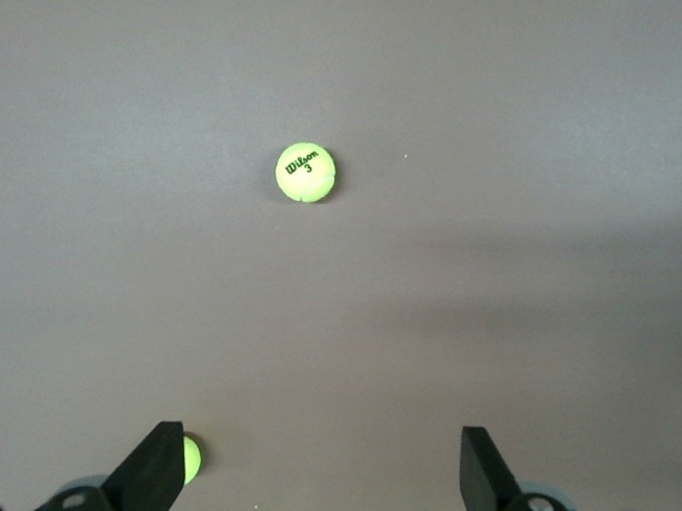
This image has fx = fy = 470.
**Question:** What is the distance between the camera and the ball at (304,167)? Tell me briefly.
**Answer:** From the viewpoint of this photo, the ball at (304,167) is 523 mm away.

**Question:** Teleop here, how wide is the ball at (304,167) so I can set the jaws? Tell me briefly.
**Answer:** A gripper closing on the ball at (304,167) needs an opening of about 66 mm.

